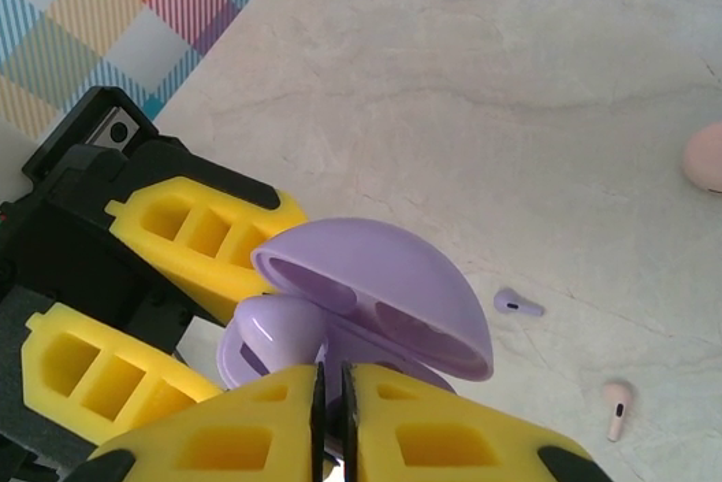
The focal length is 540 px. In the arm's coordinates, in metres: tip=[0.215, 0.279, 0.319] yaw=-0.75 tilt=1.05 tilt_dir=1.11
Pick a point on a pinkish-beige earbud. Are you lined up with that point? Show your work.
Pinkish-beige earbud: at (617, 392)
Going straight down, the gripper lands at: (336, 393)
Error right in the picture ≈ 0.045 m
Error up in the picture ≈ 0.039 m
Picture right, in the arm's axes = (cos(yaw), sin(yaw)) = (cos(-0.75), sin(-0.75)) = (0.732, -0.682)
Picture up, in the arm's axes = (-sin(yaw), cos(yaw)) = (0.682, 0.732)
Move = error right * picture right + error up * picture up = 0.045 * (0.732, -0.682) + 0.039 * (0.682, 0.732) = (0.060, -0.002) m
New position = tip + move = (0.215, 0.279) + (0.060, -0.002) = (0.275, 0.277) m
Length of the move = sqrt(0.060^2 + (-0.002)^2) = 0.060 m
Lined up (within 0.02 m)? 0.060 >= 0.02, so no
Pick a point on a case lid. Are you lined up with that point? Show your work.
Case lid: at (367, 270)
Going straight down, the gripper lands at: (336, 393)
Error right in the picture ≈ 0.011 m
Error up in the picture ≈ 0.017 m
Picture right, in the arm's axes = (cos(yaw), sin(yaw)) = (cos(-0.75), sin(-0.75)) = (0.732, -0.682)
Picture up, in the arm's axes = (-sin(yaw), cos(yaw)) = (0.682, 0.732)
Move = error right * picture right + error up * picture up = 0.011 * (0.732, -0.682) + 0.017 * (0.682, 0.732) = (0.020, 0.005) m
New position = tip + move = (0.215, 0.279) + (0.020, 0.005) = (0.235, 0.284) m
Length of the move = sqrt(0.020^2 + 0.005^2) = 0.021 m
Lined up (within 0.02 m)? 0.021 >= 0.02, so no
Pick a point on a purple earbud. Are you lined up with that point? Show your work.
Purple earbud: at (507, 300)
Going straight down, the gripper lands at: (336, 393)
Error right in the picture ≈ -0.010 m (measured in the arm's xy plane; from this camera angle, the point appears right of the landing spot)
Error up in the picture ≈ 0.105 m
Picture right, in the arm's axes = (cos(yaw), sin(yaw)) = (cos(-0.75), sin(-0.75)) = (0.732, -0.682)
Picture up, in the arm's axes = (-sin(yaw), cos(yaw)) = (0.682, 0.732)
Move = error right * picture right + error up * picture up = -0.010 * (0.732, -0.682) + 0.105 * (0.682, 0.732) = (0.064, 0.084) m
New position = tip + move = (0.215, 0.279) + (0.064, 0.084) = (0.279, 0.363) m
Length of the move = sqrt(0.064^2 + 0.084^2) = 0.106 m
Lined up (within 0.02 m)? 0.106 >= 0.02, so no
